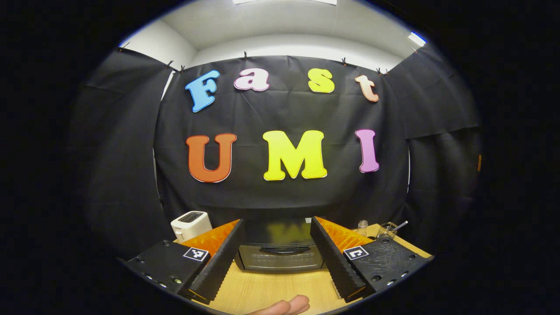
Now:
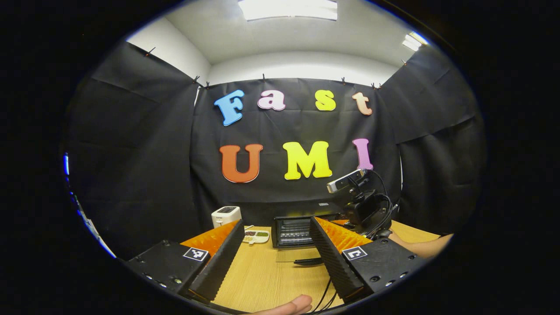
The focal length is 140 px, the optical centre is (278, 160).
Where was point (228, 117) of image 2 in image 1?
[198, 101]
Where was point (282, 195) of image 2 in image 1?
[262, 200]
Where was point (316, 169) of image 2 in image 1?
[307, 167]
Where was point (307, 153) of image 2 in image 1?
[295, 145]
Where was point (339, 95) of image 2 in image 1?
[339, 76]
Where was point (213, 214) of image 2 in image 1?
[173, 223]
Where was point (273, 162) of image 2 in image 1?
[249, 157]
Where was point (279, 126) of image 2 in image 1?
[260, 110]
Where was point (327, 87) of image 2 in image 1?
[324, 66]
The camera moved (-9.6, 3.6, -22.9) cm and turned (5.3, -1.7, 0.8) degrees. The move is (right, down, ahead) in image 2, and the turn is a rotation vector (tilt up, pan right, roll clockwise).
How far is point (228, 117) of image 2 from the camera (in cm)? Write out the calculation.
In image 1: (198, 101)
Lens distortion: too large to triangulate
Estimated depth ≈ 99.1 cm
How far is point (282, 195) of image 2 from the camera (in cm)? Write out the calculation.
In image 1: (262, 200)
Lens distortion: too large to triangulate
Estimated depth ≈ 88.6 cm
